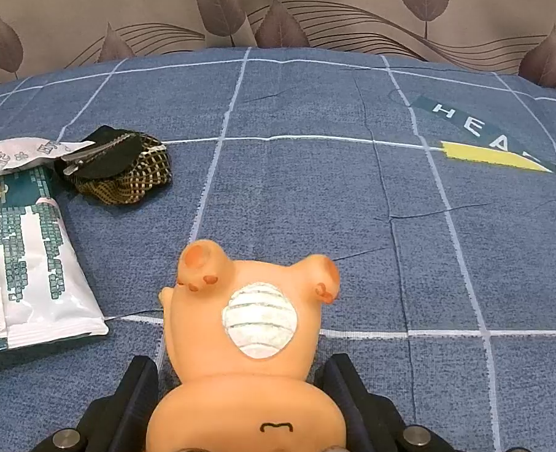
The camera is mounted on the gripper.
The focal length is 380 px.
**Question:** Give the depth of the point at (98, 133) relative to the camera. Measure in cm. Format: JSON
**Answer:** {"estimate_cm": 20.2}

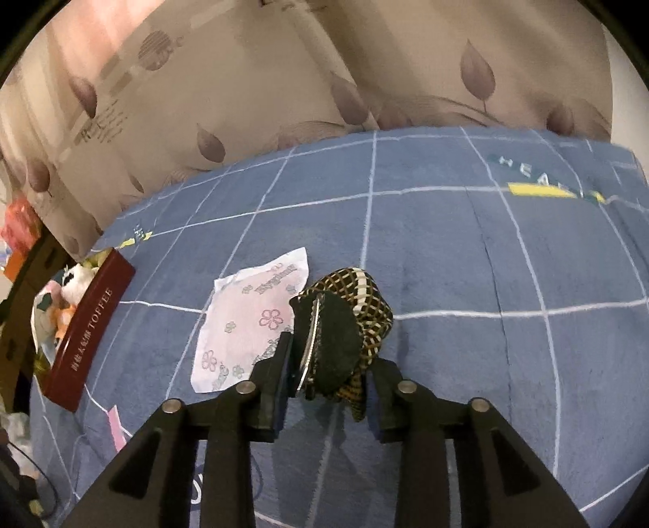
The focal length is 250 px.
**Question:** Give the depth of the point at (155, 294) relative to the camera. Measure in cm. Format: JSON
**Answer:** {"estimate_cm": 22.3}

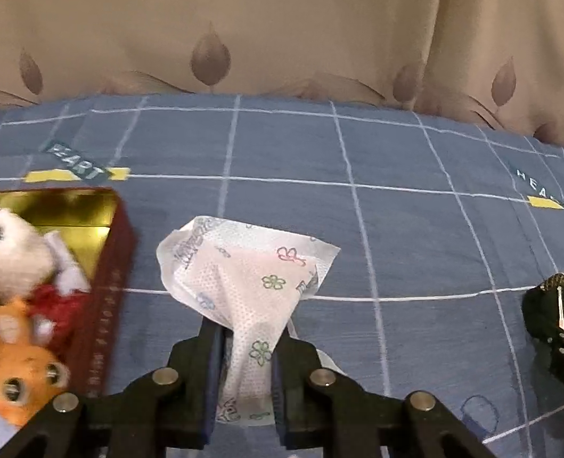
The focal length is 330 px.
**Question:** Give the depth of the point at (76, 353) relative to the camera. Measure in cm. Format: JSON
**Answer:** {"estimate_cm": 13.8}

